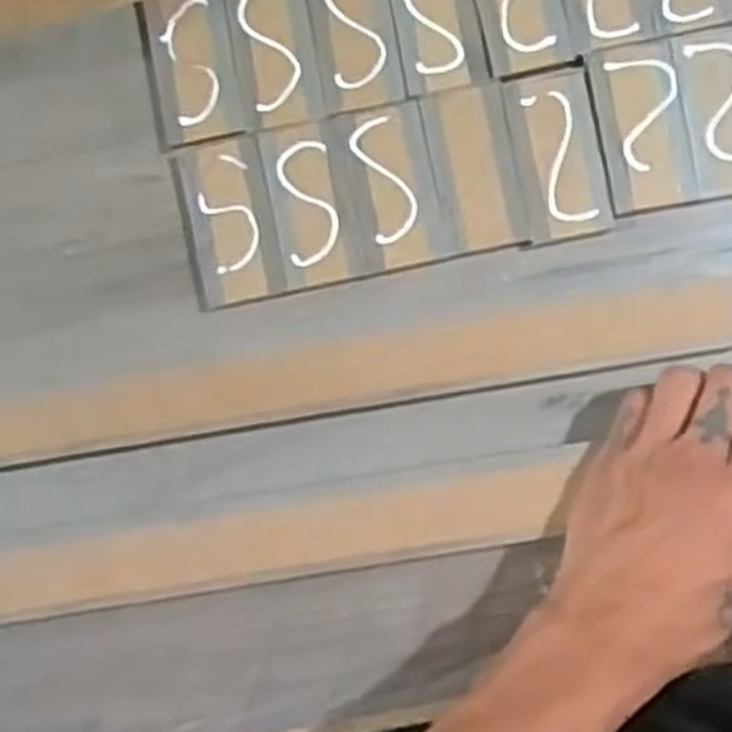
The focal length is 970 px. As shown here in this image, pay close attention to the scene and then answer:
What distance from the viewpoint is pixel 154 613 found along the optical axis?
0.488m

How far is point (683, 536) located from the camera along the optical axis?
1.270 ft

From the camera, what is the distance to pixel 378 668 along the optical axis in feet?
1.562

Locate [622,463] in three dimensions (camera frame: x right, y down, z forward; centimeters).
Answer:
(11.0, 4.1, 41.5)

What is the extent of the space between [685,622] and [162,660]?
252 millimetres

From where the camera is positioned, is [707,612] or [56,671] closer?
[707,612]

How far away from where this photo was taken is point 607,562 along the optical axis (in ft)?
1.311

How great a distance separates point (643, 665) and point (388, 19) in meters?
0.316

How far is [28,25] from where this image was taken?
1.647 ft

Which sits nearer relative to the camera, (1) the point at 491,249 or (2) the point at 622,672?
(2) the point at 622,672

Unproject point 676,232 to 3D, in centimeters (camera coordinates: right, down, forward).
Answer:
(14.8, -6.4, 45.9)

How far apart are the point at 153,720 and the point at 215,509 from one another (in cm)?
10.5

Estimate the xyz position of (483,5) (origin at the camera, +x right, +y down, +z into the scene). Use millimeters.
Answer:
(58, -177, 470)

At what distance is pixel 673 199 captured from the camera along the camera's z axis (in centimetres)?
45.8

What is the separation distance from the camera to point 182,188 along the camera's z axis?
1.574 feet

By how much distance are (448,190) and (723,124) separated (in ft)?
0.443

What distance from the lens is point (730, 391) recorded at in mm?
408

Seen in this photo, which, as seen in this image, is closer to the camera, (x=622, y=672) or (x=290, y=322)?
(x=622, y=672)

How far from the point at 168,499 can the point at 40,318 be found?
0.110m

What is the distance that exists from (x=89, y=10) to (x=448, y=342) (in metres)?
0.252

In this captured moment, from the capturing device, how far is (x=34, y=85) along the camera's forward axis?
498 millimetres
